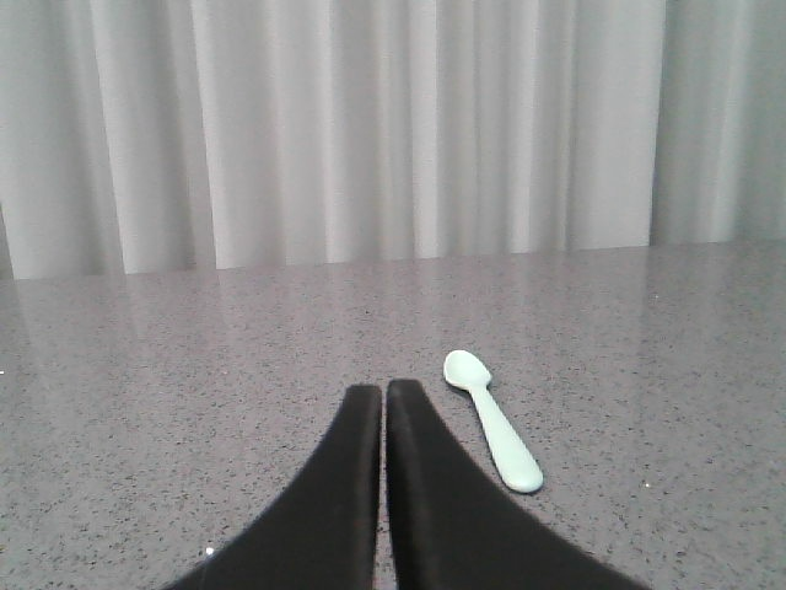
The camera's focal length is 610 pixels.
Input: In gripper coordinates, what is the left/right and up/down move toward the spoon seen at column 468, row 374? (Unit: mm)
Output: right 67 mm, down 157 mm
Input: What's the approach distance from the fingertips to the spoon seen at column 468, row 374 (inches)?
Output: ~10.7 in
